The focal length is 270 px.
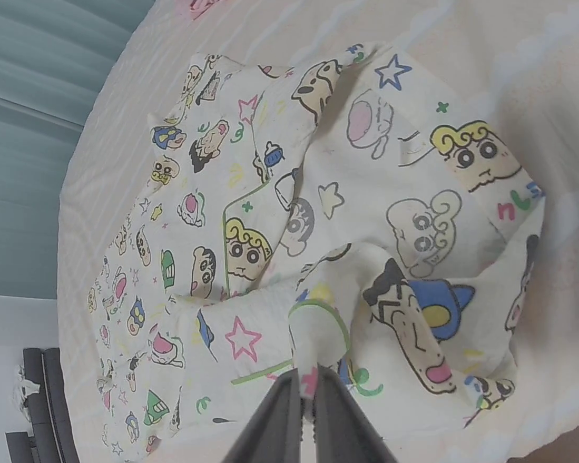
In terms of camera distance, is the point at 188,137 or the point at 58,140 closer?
the point at 188,137

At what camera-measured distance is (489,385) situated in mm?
81

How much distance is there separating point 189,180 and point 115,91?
2.554ft

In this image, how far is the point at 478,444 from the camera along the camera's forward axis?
10.1 cm

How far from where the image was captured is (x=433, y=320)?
0.098 m

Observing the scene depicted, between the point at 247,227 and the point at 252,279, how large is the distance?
0.129ft

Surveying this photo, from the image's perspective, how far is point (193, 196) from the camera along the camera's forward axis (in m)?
0.276

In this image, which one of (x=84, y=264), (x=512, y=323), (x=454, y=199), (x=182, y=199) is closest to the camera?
(x=512, y=323)

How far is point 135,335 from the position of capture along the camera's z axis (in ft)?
1.101

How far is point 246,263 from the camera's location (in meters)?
0.198

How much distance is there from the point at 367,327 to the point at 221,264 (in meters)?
0.153

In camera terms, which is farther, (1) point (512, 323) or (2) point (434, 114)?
(2) point (434, 114)

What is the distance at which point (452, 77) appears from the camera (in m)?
0.135

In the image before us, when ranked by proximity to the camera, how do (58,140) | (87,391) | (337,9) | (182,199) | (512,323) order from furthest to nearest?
(58,140) > (87,391) > (182,199) > (337,9) > (512,323)

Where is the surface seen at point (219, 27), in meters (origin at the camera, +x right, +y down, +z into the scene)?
(-0.106, -0.303, 0.341)

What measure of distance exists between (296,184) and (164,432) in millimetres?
301

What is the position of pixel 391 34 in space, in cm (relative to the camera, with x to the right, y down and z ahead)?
(7.4, -14.6, 16.6)

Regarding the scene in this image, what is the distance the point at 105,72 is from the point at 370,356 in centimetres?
164.8

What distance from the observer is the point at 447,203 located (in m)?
0.130

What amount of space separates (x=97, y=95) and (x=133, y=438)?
5.089 feet

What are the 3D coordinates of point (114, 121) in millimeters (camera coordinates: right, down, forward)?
(-479, -298, 638)

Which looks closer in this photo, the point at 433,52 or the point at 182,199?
the point at 433,52

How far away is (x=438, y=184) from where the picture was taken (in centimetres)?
13.4
